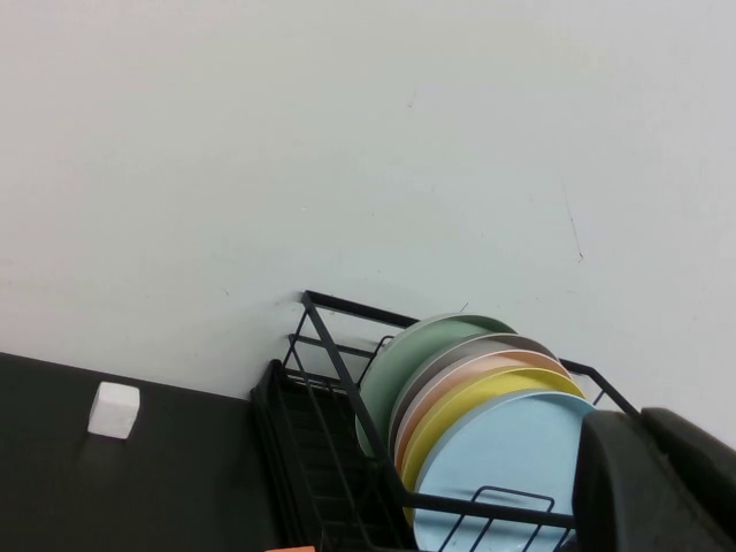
(1) which one is more distant the white cube located at (115, 411) or the spot at (653, 50)
Format: JSON
Solution: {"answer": "spot at (653, 50)"}
(2) Say the depth of the spot at (721, 199). (Unit: inches) Format: JSON
Solution: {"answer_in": 33.7}
(3) Is the spot at (97, 306) at less than 60 inches from the camera? Format: JSON
Solution: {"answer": true}
